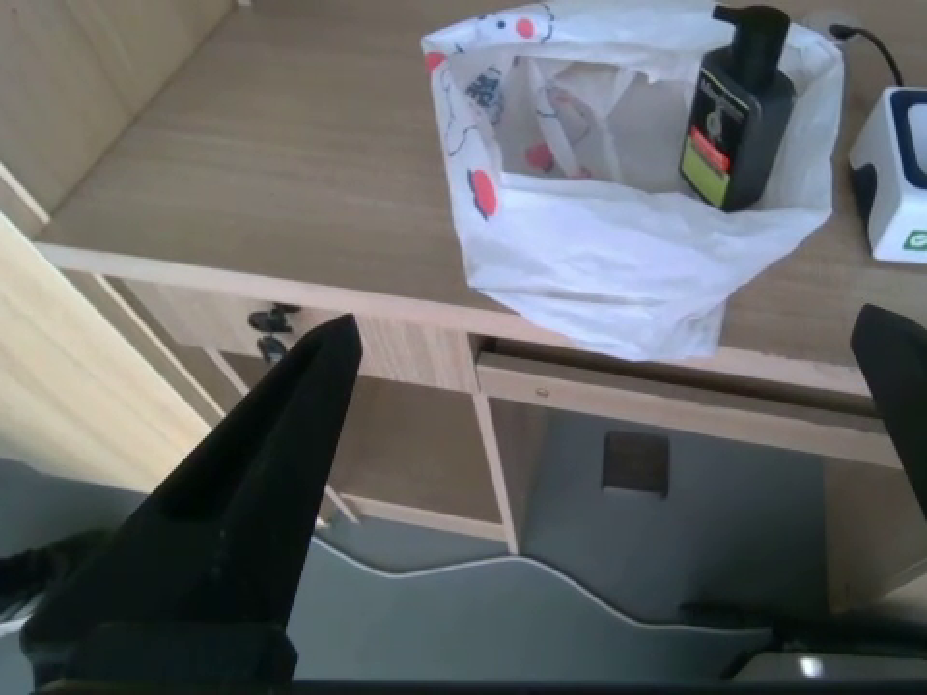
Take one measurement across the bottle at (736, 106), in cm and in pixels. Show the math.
True span: about 6.3 cm
Endpoints: (696, 97), (788, 118)
Apparent span = sqrt((788 - 696)^2 + (118 - 97)^2) = 94 px
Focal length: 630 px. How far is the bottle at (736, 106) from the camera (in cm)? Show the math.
Distance = focal length * true span / apparent span = 630 * 6.3 / 94 = 42.2 cm
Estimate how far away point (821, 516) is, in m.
1.079
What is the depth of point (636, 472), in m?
1.116
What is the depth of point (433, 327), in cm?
48.5
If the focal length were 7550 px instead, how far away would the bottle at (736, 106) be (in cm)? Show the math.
Distance = focal length * true span / apparent span = 7550 * 6.3 / 94 = 506.0 cm
